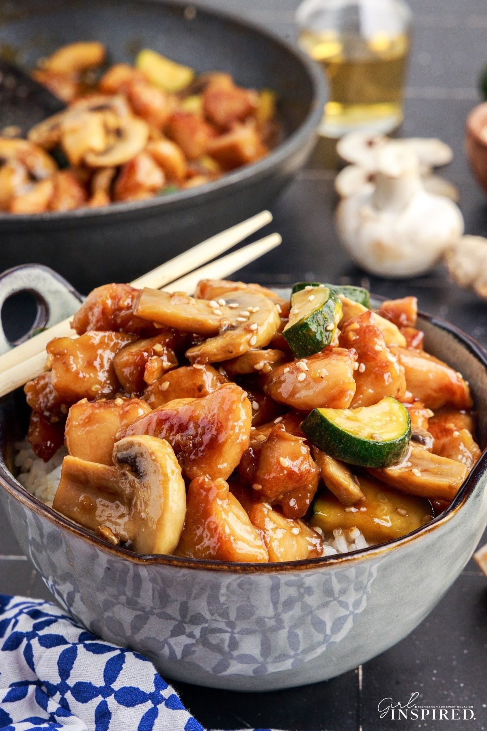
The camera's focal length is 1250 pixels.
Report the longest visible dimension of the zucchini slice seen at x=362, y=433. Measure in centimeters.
My estimate is 3.5 cm.
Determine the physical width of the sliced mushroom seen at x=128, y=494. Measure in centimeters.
I'd say 4.0 cm.
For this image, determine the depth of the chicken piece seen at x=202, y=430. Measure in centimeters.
Somewhere near 39.4 cm.
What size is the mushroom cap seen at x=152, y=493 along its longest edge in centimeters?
It measures roughly 3.6 cm.
